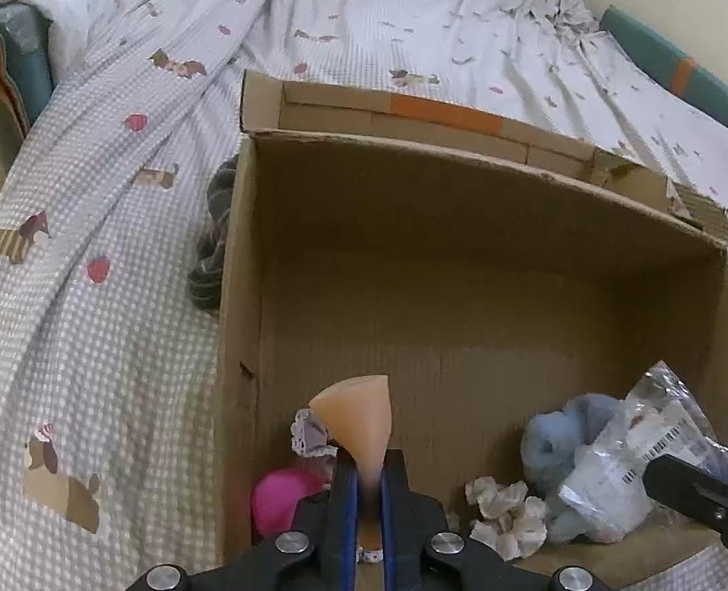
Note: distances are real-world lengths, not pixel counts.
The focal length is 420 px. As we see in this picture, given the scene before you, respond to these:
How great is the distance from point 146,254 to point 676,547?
0.408 m

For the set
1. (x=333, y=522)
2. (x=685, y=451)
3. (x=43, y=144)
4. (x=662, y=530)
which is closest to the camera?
(x=333, y=522)

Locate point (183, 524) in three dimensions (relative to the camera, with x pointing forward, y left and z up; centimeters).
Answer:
(18.7, 10.0, -12.1)

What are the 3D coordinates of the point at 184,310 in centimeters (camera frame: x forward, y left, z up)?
(27.2, 12.4, -0.8)

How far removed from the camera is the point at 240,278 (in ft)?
0.505

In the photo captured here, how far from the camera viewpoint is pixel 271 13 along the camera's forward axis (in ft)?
2.083

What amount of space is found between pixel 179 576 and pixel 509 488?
0.200 m

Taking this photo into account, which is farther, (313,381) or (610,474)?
(313,381)

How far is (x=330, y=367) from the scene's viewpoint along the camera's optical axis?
0.763 ft

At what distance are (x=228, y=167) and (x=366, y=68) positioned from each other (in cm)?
37.1

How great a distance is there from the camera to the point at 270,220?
0.211 metres

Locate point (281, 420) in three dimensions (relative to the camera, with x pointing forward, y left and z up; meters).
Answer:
(0.219, 0.045, -0.068)

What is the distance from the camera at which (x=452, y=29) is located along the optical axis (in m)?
0.803

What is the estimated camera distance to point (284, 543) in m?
0.073

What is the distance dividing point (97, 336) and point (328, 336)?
160mm

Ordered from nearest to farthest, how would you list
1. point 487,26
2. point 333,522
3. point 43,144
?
point 333,522, point 43,144, point 487,26

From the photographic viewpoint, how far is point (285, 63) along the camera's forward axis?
539 mm

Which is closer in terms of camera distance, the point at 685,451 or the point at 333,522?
the point at 333,522

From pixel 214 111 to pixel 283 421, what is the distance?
1.230 feet

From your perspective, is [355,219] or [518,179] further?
[355,219]

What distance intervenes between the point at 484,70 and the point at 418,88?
226mm

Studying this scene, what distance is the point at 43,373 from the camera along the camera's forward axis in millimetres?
214

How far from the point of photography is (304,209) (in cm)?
20.3
